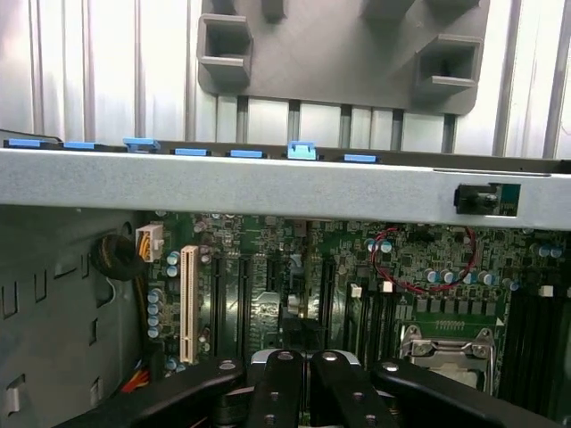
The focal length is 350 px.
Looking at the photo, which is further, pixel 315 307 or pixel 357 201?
pixel 315 307

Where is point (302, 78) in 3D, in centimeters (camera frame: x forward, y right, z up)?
(26.3, 1.3, 10.5)

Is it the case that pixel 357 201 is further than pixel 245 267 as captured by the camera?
No

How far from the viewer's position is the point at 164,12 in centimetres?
26.4

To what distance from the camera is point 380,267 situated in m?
0.26

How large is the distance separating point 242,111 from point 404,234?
6.09 inches

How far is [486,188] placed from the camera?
0.346ft

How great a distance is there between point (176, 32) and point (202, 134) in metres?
0.08

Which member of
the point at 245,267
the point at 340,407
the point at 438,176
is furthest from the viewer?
the point at 245,267

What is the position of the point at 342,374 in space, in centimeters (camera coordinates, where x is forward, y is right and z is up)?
(9.5, 1.6, -4.3)

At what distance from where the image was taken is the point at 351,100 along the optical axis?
26.5 centimetres

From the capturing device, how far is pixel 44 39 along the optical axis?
266mm

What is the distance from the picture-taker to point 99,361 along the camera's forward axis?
217 mm

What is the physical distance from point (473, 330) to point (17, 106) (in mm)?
393

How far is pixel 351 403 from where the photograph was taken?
8.0 centimetres

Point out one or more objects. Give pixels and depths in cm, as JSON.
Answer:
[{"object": "motherboard", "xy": [268, 285], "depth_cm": 26.0}]

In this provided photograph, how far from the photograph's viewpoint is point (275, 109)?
0.888 feet

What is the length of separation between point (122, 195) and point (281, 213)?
1.91 inches
